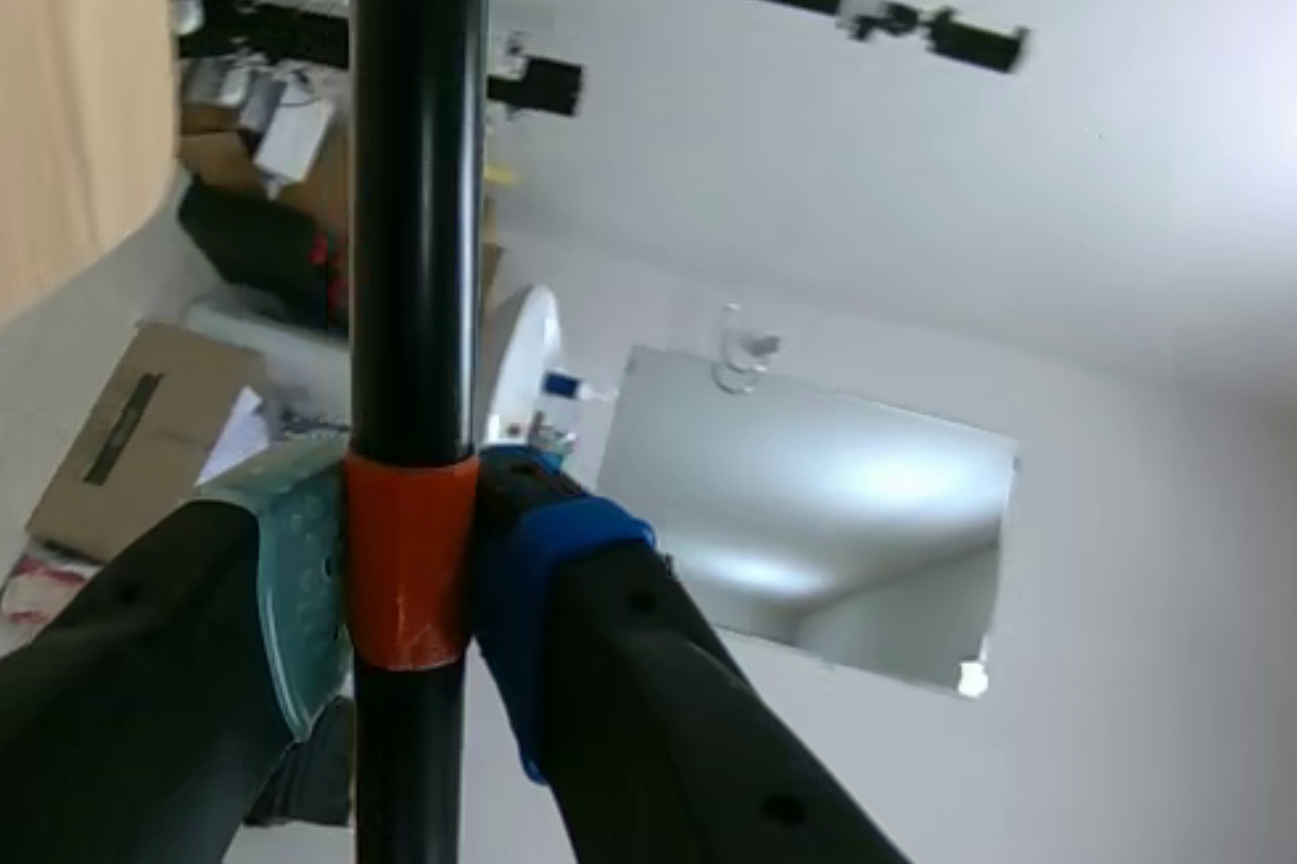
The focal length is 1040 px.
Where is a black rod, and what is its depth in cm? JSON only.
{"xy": [416, 215], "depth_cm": 9.9}
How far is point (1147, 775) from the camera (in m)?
2.163
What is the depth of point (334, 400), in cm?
224.5
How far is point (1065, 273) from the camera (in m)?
2.025
